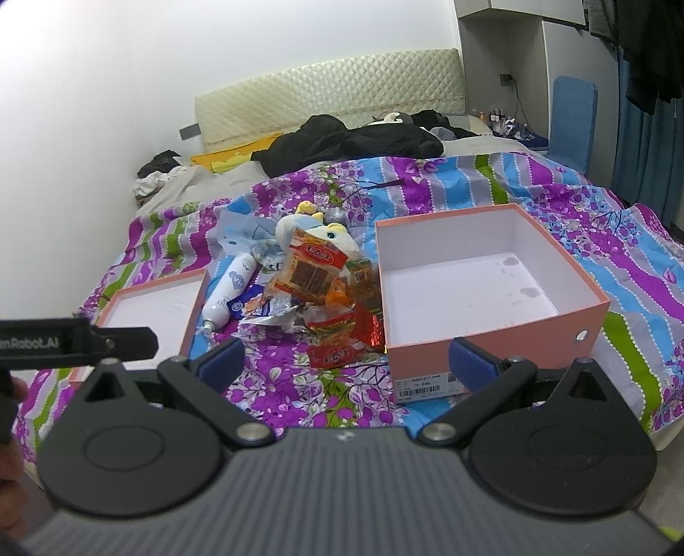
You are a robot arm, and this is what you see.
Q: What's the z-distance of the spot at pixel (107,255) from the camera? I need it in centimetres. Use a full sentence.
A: The estimated depth of the spot at pixel (107,255) from the camera is 143.9cm.
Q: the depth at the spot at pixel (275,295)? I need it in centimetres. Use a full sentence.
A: Relative to the camera, the spot at pixel (275,295) sits at a depth of 61.2cm.
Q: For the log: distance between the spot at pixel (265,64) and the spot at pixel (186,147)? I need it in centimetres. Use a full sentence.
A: The segment joining the spot at pixel (265,64) and the spot at pixel (186,147) has a length of 85.2cm.
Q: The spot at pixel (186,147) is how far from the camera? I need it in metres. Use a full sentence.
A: From where the picture was taken, the spot at pixel (186,147) is about 2.054m away.
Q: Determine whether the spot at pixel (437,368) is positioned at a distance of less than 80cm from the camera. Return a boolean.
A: true
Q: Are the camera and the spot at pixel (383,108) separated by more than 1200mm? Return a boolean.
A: true
